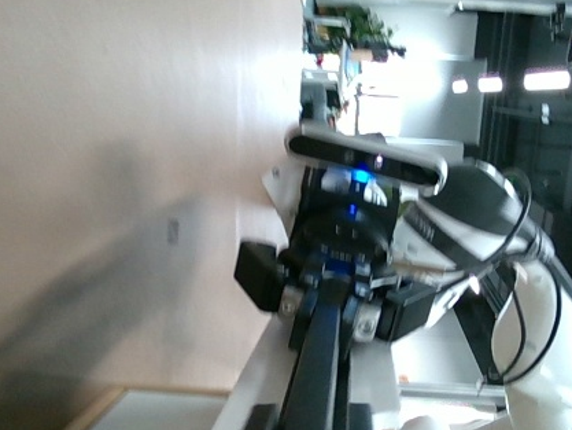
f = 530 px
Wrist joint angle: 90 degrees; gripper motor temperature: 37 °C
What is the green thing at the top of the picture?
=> It is a leafy plant.
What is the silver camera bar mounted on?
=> The robot arm's wrist
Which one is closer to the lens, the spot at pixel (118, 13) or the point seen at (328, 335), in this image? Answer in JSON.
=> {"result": "point seen at (328, 335)"}
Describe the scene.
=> The image is turned sideways and shows a robot arm with a black gripper and a silver camera bar over a pale, mostly bare surface. Shadows fall across the surface. Behind the arm is a bright room with a green plant and ceiling lights.
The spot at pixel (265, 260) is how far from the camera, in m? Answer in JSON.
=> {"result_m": 0.310}
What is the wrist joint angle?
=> The wrist joint angle is 90 degrees.
